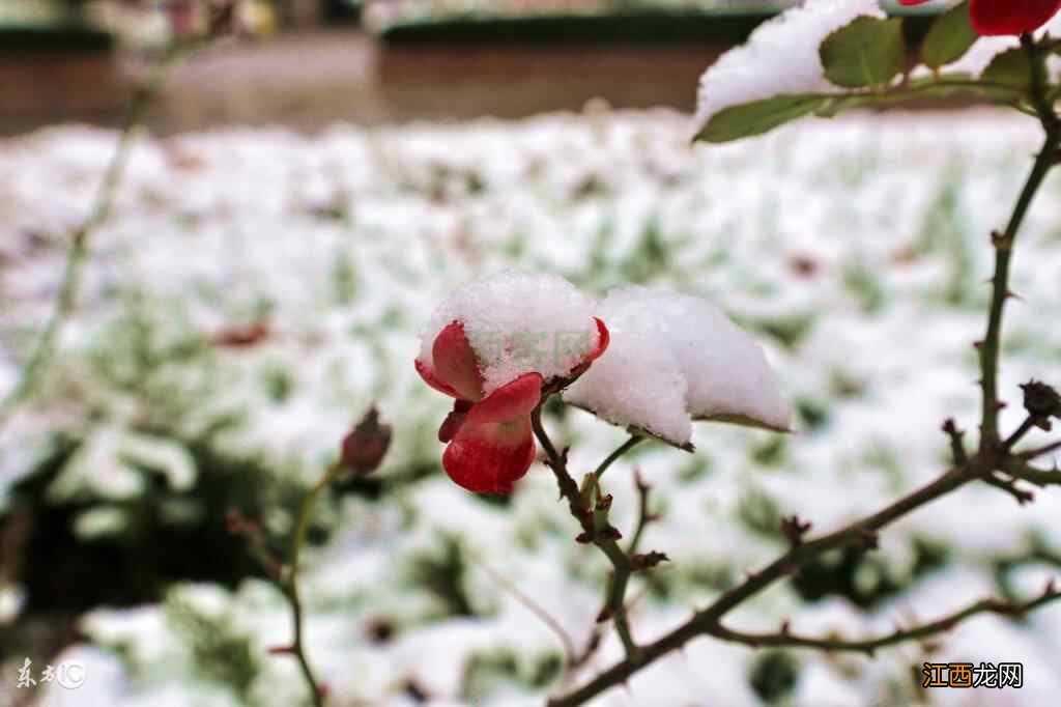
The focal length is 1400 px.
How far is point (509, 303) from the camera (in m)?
0.313
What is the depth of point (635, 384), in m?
0.324
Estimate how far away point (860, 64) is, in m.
0.345
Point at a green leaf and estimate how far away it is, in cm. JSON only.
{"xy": [758, 117], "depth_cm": 35.2}
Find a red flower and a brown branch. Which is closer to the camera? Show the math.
Red flower: pixel (486, 417), depth ≈ 28.9 cm
Brown branch: pixel (592, 535), depth ≈ 33.8 cm
Depths: 28.9 < 33.8
Answer: red flower
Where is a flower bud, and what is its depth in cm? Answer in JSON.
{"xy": [366, 444], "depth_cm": 43.1}
